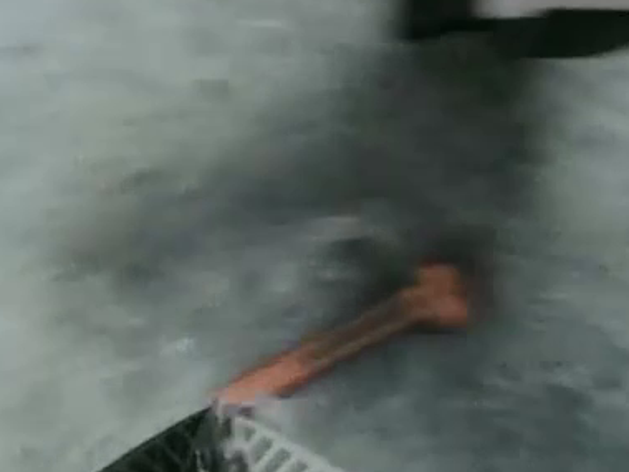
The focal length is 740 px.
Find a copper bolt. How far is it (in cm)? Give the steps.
Pixel: (356, 328)
Edges: (240, 374), (465, 286)
Size in pixels = sqrt((465 - 240)^2 + (374 - 286)^2) = 242 px
Physical size ≈ 6.6 cm
Depth = focal length * physical size / size in pixels = 740 * 6.6 / 242 = 20.2 cm
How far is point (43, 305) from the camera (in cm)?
25.2
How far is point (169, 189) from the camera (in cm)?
23.3
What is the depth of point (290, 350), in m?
0.205
